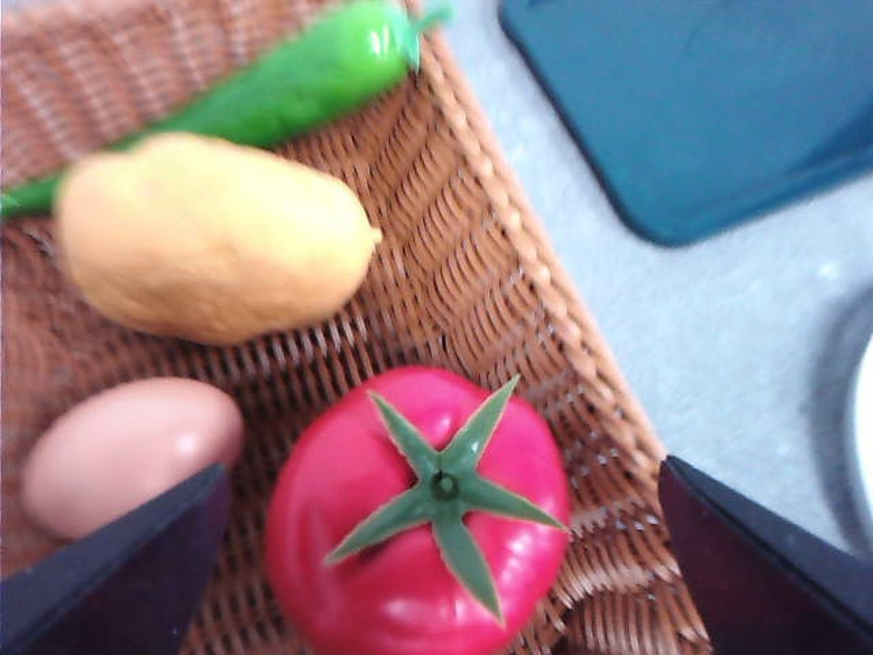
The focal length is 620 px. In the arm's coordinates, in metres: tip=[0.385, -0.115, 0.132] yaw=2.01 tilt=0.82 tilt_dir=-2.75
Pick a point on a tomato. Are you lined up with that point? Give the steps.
Tomato: pixel (416, 512)
Where the gripper would land, going straight down: (445, 502)
Offset right in the image ≈ -0.008 m
Offset up in the image ≈ -0.002 m
Image right, in the arm's axes = (cos(yaw), sin(yaw)) = (cos(2.01), sin(2.01)) = (-0.425, 0.905)
Image up, in the arm's axes = (-sin(yaw), cos(yaw)) = (-0.905, -0.425)
Move = offset right × image right + offset up × image up = -0.008 × (-0.425, 0.905) + (-0.002) × (-0.905, -0.425) = (0.005, -0.006) m
New position = tip + move = (0.385, -0.115) + (0.005, -0.006) = (0.390, -0.121) m
Length of the move = √(0.005² + (-0.006)²) = 0.008 m
Lined up (within 0.02 m)? 0.008 < 0.02, so yes
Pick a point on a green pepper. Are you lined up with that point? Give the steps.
Green pepper: pixel (293, 85)
Where the gripper would land, going straight down: (445, 502)
Offset right in the image ≈ -0.053 m
Offset up in the image ≈ 0.149 m
Image right, in the arm's axes = (cos(yaw), sin(yaw)) = (cos(2.01), sin(2.01)) = (-0.425, 0.905)
Image up, in the arm's axes = (-sin(yaw), cos(yaw)) = (-0.905, -0.425)
Move = offset right × image right + offset up × image up = -0.053 × (-0.425, 0.905) + 0.149 × (-0.905, -0.425) = (-0.112, -0.111) m
New position = tip + move = (0.385, -0.115) + (-0.112, -0.111) = (0.273, -0.226) m
Length of the move = √((-0.112)² + (-0.111)²) = 0.158 m
Lined up (within 0.02 m)? 0.158 ≥ 0.02, so no
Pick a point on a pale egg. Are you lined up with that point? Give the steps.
Pale egg: pixel (127, 452)
Where the gripper would land, going straight down: (445, 502)
Offset right in the image ≈ -0.089 m
Offset up in the image ≈ 0.020 m
Image right, in the arm's axes = (cos(yaw), sin(yaw)) = (cos(2.01), sin(2.01)) = (-0.425, 0.905)
Image up, in the arm's axes = (-sin(yaw), cos(yaw)) = (-0.905, -0.425)
Move = offset right × image right + offset up × image up = -0.089 × (-0.425, 0.905) + 0.020 × (-0.905, -0.425) = (0.020, -0.089) m
New position = tip + move = (0.385, -0.115) + (0.020, -0.089) = (0.405, -0.204) m
Length of the move = √(0.020² + (-0.089)²) = 0.091 m
Lined up (within 0.02 m)? 0.091 ≥ 0.02, so no
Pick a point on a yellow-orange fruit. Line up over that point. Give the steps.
Yellow-orange fruit: pixel (212, 236)
Where the gripper would land, going straight down: (445, 502)
Offset right in the image ≈ -0.068 m
Offset up in the image ≈ 0.078 m
Image right, in the arm's axes = (cos(yaw), sin(yaw)) = (cos(2.01), sin(2.01)) = (-0.425, 0.905)
Image up, in the arm's axes = (-sin(yaw), cos(yaw)) = (-0.905, -0.425)
Move = offset right × image right + offset up × image up = -0.068 × (-0.425, 0.905) + 0.078 × (-0.905, -0.425) = (-0.042, -0.095) m
New position = tip + move = (0.385, -0.115) + (-0.042, -0.095) = (0.343, -0.210) m
Length of the move = √((-0.042)² + (-0.095)²) = 0.104 m
Already lined up (within 0.02 m)? 0.104 ≥ 0.02, so no
